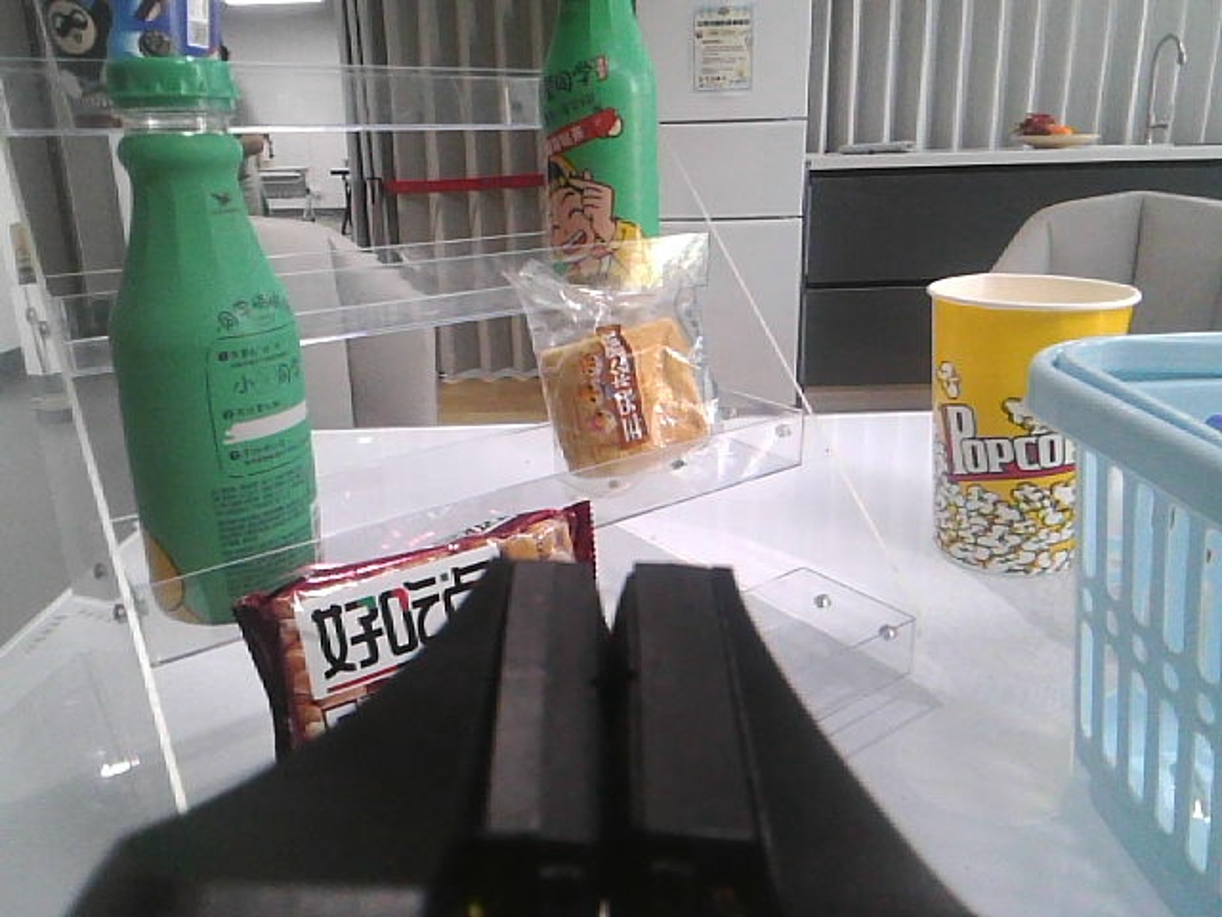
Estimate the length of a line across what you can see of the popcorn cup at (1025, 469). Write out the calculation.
Physical size ≈ 19.9 cm
Opposite edges: (1021, 574), (1034, 276)
Size in pixels = √((1034 − 1021)² + (574 − 276)²) = 298 px
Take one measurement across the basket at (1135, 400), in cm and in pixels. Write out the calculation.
Physical size ≈ 20.4 cm
Opposite edges: (1124, 337), (1124, 843)
Size in pixels = 843 − 337 = 506 px
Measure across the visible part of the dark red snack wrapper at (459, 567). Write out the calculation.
Physical size ≈ 14.1 cm
Opposite edges: (261, 678), (573, 504)
Size in pixels = √((573 − 261)² + (678 − 504)²) = 357 px
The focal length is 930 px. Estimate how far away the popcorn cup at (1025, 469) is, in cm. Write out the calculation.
Depth = focal length × physical size / size in pixels = 930 × 19.9 / 298 = 62.1 cm
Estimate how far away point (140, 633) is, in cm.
32.0
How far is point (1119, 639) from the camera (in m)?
0.357
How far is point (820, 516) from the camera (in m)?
0.701
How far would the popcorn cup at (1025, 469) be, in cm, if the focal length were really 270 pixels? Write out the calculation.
Depth = focal length × physical size / size in pixels = 270 × 19.9 / 298 = 18.0 cm
